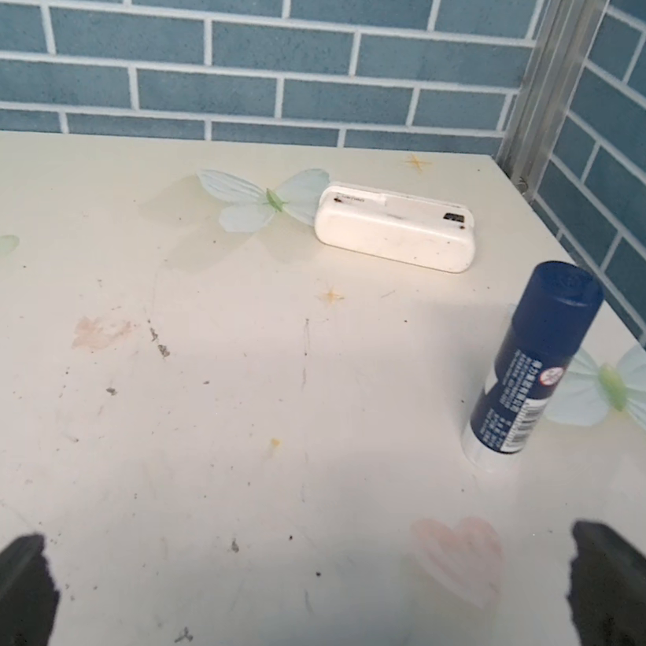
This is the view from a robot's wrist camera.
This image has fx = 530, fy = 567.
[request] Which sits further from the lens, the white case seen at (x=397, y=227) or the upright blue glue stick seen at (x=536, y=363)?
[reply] the white case
